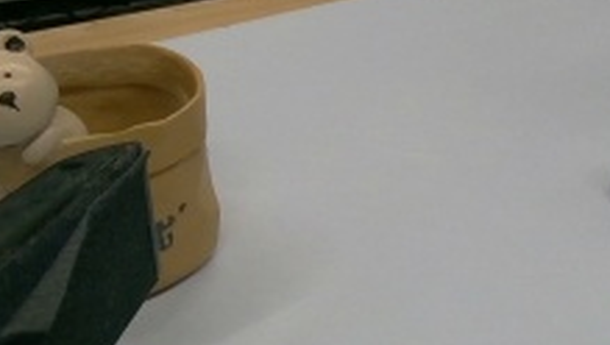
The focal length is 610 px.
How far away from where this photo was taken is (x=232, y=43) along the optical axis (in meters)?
0.43

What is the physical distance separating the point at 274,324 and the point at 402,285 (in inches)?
2.16

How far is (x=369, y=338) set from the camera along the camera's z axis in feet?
0.76

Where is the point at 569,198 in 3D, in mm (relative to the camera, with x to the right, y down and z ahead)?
(135, 14, 296)

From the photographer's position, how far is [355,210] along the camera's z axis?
0.946ft

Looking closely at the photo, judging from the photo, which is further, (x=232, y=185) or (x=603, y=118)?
(x=603, y=118)

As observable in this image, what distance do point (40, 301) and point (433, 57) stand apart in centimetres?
38.5

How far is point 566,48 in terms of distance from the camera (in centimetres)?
44.0

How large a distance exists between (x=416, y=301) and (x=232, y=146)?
0.446 ft

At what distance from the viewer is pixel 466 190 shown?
0.30 m

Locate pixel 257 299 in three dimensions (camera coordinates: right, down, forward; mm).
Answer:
(-18, 49, 246)

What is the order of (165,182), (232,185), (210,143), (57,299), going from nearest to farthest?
(57,299) < (165,182) < (232,185) < (210,143)

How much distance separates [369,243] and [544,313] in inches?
3.14

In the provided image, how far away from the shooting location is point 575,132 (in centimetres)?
34.7

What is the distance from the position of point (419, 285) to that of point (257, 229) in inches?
3.00

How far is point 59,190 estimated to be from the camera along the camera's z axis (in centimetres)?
7.8

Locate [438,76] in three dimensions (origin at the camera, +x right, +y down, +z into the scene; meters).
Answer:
(0.091, -0.065, 0.399)

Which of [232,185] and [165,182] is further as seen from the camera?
[232,185]

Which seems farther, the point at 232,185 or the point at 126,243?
the point at 232,185

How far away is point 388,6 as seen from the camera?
0.49 meters

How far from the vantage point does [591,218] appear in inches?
11.18

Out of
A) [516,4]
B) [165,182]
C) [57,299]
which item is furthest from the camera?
[516,4]

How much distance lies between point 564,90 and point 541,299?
7.76 inches
